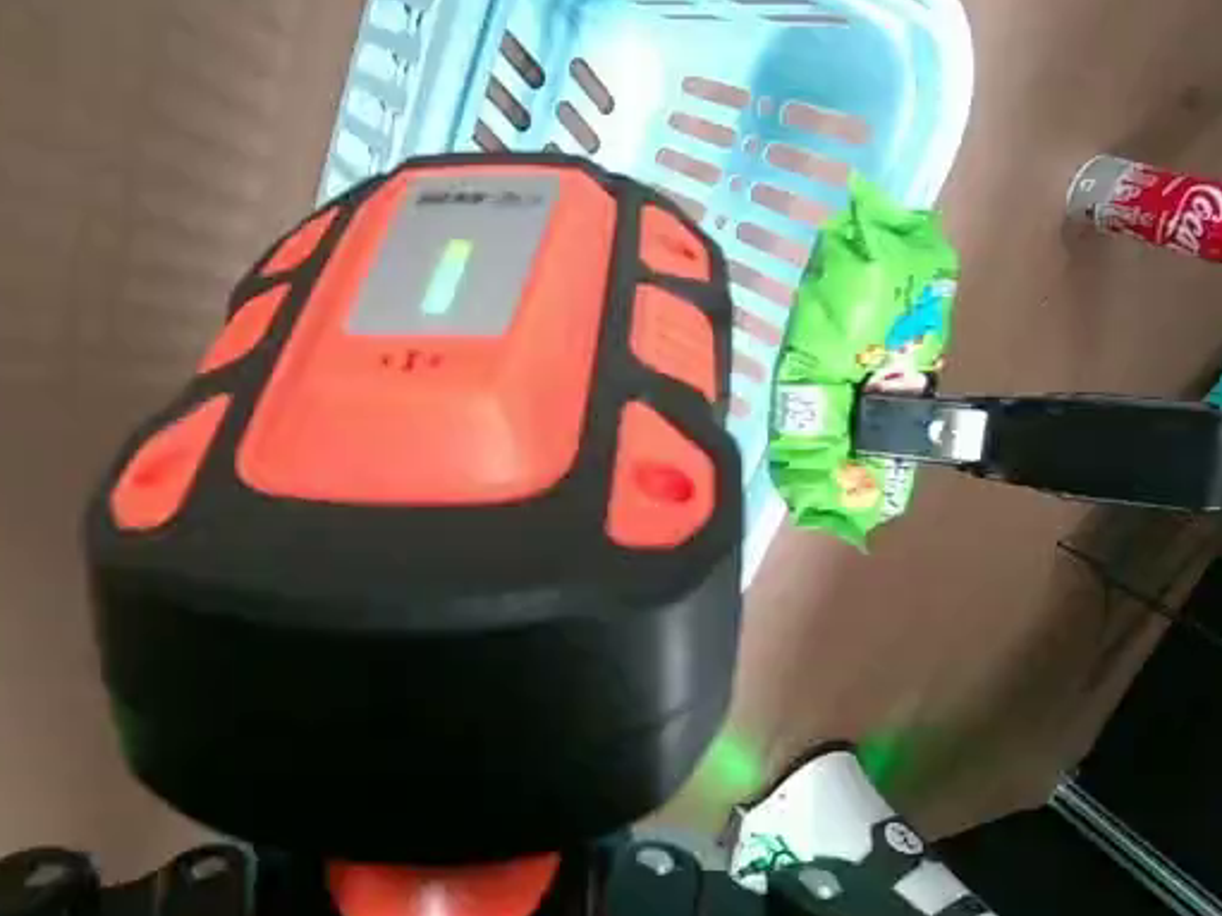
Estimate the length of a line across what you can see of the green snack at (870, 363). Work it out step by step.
Physical size ≈ 5.6 cm
Edge pixels: (784, 342), (926, 377)
Size in the image = sqrt((926 - 784)^2 + (377 - 342)^2) = 146 px
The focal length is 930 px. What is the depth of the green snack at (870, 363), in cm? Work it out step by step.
Depth = focal length * physical size / size in the image = 930 * 5.6 / 146 = 35.7 cm
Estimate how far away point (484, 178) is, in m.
0.120
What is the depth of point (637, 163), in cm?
51.0
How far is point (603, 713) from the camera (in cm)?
7.3
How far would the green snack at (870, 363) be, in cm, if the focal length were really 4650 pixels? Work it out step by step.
Depth = focal length * physical size / size in the image = 4650 * 5.6 / 146 = 178.4 cm
